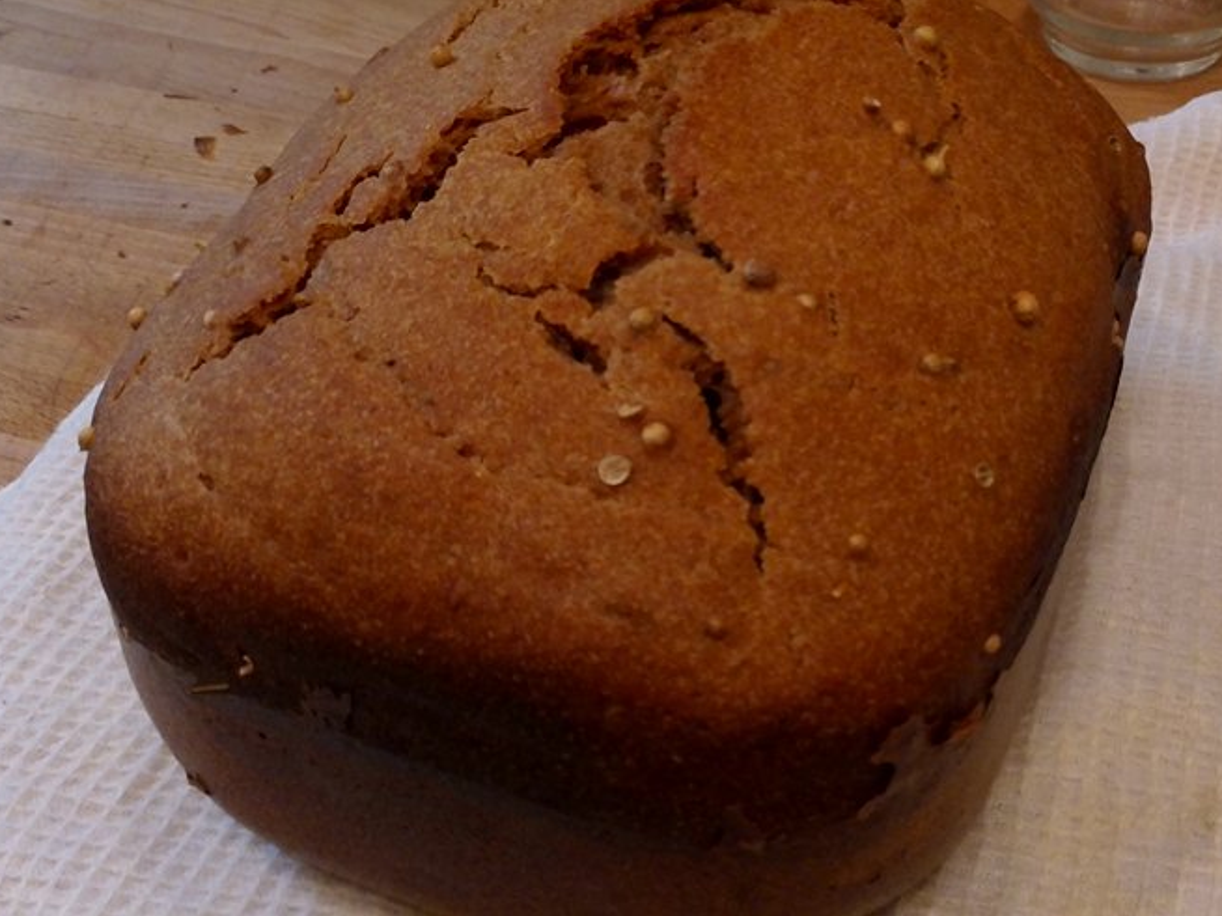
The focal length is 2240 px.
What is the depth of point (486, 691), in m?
0.37
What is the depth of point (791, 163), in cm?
40.4
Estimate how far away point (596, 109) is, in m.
0.42
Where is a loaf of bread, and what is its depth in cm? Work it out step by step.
Pixel: (631, 446)
Opposite edges: (258, 827), (1034, 43)
Size in the image = √((1034 − 258)² + (827 − 43)²) = 1103 px
True size ≈ 19.0 cm
Depth = focal length × true size ÷ size in the image = 2240 × 19.0 ÷ 1103 = 38.6 cm
